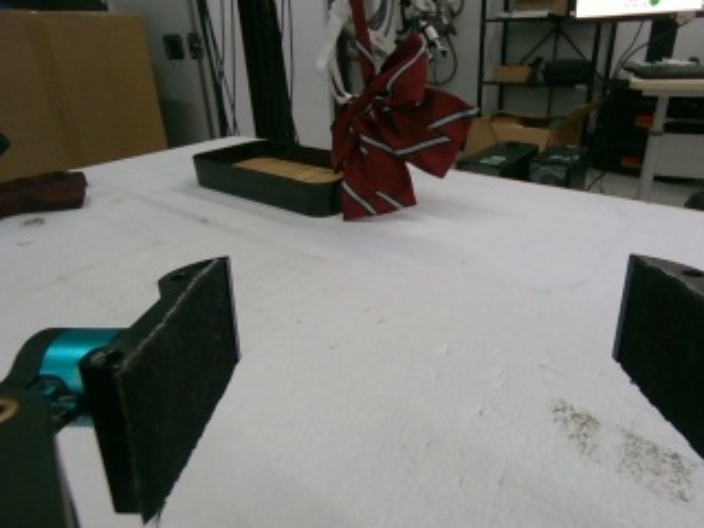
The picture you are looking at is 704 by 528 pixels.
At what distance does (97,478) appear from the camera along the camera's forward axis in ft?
0.594

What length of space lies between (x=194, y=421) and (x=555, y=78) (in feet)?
10.099

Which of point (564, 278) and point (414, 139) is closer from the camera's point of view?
point (564, 278)

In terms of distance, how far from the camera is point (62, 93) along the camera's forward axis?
1760mm

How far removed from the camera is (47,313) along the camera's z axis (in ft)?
0.955

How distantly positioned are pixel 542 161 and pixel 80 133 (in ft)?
5.628

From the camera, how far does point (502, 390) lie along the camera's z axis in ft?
0.682

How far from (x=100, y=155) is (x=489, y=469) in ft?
6.789

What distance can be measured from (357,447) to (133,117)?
81.45 inches

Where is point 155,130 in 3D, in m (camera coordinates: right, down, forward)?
(-0.814, -0.554, 2.019)

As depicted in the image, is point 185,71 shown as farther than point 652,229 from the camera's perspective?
Yes

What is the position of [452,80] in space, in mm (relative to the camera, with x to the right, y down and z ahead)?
(697, -1272, 3267)

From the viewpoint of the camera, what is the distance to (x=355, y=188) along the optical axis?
0.401 metres

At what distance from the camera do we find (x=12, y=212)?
0.457m

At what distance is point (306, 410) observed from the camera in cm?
20.6

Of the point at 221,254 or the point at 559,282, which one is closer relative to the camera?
the point at 559,282

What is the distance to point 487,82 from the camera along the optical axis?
3010mm
